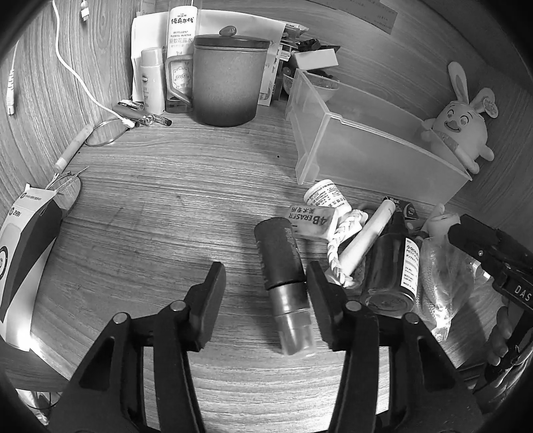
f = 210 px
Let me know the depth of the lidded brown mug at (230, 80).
18.3 cm
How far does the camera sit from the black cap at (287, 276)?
11.0 cm
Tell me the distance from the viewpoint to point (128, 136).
20.2 cm
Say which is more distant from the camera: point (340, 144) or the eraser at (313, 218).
Point (340, 144)
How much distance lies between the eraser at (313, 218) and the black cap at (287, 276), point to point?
5.0 cm
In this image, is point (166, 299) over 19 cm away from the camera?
No
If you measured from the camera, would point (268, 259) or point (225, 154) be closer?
Point (268, 259)
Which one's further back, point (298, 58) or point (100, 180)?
Point (298, 58)
